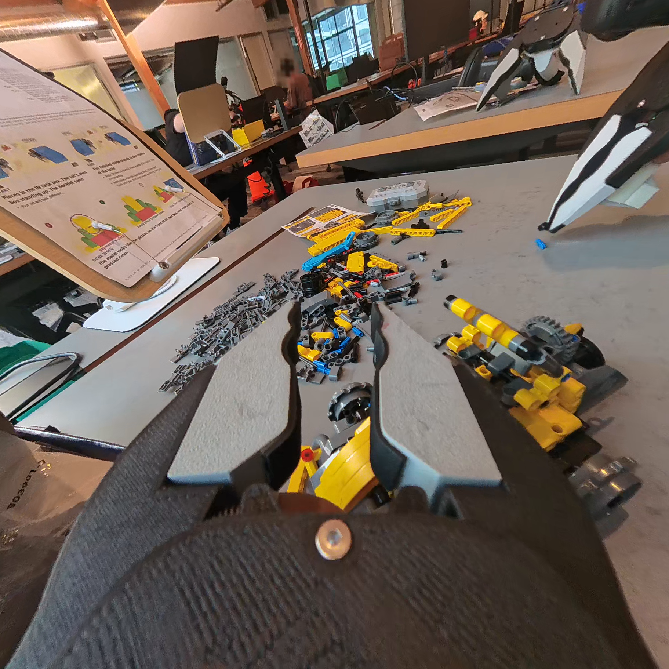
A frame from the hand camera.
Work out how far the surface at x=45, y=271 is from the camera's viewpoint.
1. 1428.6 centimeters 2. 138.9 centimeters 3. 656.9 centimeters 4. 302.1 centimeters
2
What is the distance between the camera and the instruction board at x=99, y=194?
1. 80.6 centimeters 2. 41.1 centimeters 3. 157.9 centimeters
2
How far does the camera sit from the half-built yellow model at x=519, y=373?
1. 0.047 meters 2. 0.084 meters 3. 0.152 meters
3
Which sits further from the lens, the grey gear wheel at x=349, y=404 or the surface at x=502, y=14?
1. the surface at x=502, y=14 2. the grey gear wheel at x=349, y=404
1
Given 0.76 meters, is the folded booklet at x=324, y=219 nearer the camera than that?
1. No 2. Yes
2
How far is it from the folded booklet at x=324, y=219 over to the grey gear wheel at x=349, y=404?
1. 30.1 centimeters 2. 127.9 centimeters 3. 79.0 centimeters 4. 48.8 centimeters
4
